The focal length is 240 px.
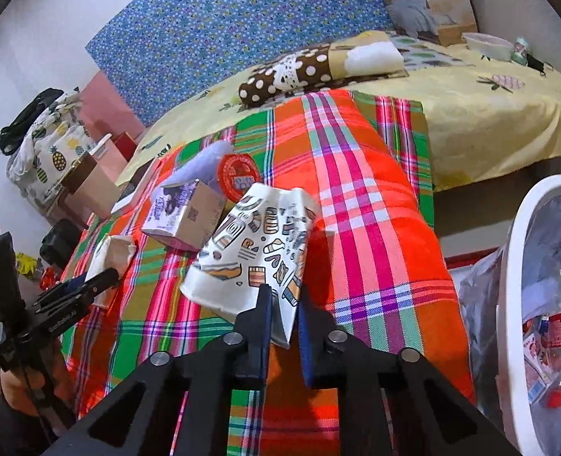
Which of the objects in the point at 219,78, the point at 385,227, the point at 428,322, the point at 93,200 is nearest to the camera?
the point at 428,322

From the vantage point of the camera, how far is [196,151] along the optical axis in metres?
0.326

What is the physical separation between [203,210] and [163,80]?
1.386 meters

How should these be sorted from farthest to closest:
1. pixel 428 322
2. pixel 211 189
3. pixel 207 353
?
pixel 211 189 > pixel 428 322 > pixel 207 353

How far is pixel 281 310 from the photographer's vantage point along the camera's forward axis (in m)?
0.105

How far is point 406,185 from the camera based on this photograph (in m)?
0.164

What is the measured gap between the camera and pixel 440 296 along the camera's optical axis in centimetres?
10.3

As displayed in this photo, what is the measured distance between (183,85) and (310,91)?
0.966 m

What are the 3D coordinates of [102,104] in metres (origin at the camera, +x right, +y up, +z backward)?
(-1.176, 0.832, -1.070)

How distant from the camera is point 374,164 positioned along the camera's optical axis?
6.93 inches

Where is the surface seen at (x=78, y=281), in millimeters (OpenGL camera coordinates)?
(-241, -62, -201)

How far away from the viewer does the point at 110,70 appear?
0.934m

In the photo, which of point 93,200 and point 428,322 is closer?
point 428,322

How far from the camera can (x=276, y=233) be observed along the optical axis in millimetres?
127

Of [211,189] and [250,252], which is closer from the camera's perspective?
[250,252]

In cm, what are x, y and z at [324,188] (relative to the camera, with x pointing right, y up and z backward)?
(3.3, 2.9, -17.5)

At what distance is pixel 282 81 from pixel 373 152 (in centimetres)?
50.4

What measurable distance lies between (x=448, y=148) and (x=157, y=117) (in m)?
1.526

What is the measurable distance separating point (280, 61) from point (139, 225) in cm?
61.1

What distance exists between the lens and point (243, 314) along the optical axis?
0.093 metres

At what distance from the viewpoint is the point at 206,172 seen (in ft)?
0.653

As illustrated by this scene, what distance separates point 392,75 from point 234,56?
0.940m

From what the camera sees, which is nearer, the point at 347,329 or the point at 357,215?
the point at 347,329
